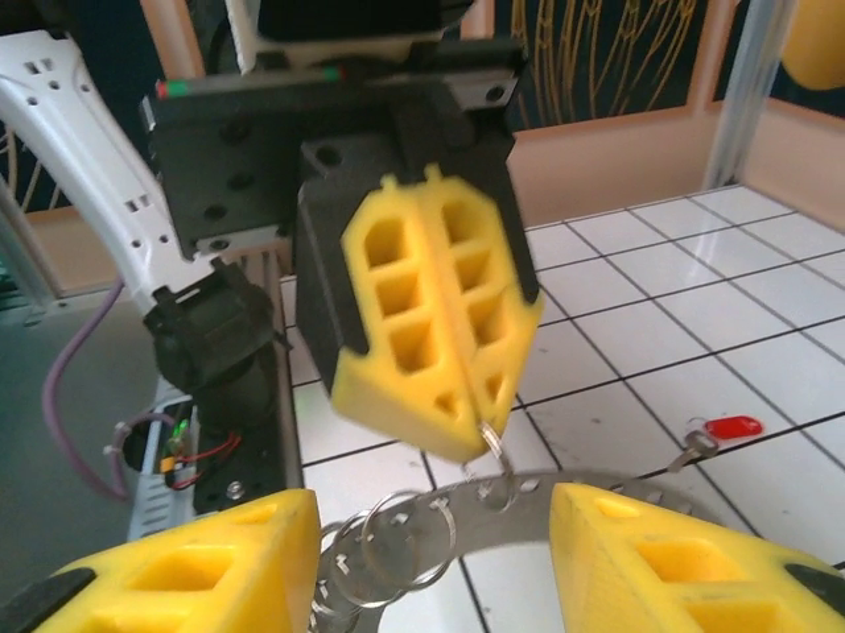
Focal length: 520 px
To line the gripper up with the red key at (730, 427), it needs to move 0.251m to the right.
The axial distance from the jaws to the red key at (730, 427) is 0.276m.
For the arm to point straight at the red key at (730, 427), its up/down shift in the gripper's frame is 0.196m down.
